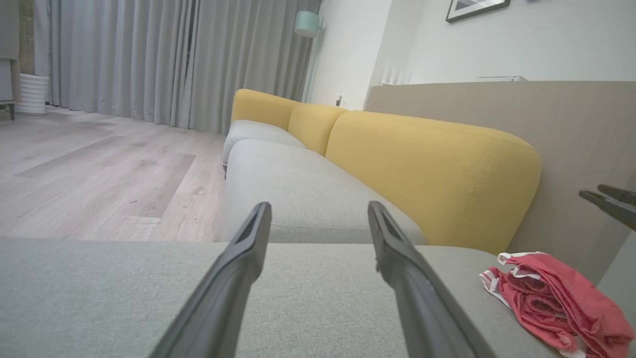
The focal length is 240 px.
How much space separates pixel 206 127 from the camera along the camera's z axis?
3.272 m

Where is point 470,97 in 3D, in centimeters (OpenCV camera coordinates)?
(67.0, -40.9, 105.2)

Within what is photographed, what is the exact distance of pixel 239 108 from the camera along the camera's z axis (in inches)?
102.00

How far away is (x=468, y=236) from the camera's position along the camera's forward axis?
720 millimetres

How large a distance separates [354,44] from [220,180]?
65.07 inches

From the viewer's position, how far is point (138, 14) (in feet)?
8.685

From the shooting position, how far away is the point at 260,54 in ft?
10.492

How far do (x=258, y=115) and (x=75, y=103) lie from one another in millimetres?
2214

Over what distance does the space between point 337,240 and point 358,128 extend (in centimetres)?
85.7

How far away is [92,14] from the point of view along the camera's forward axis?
98.58 inches

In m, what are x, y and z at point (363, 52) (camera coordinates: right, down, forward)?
(0.373, -1.115, 1.959)

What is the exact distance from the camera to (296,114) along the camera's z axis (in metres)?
2.435

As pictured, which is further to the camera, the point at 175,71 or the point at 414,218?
the point at 175,71

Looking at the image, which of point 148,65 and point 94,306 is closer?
point 94,306

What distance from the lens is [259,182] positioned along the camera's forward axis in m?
0.724

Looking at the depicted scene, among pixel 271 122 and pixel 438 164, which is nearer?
pixel 438 164

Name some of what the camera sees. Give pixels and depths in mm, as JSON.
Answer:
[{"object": "beige panel", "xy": [571, 130], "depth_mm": 707}, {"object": "garment", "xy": [551, 299], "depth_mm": 314}]

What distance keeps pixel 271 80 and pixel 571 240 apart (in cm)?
343.2
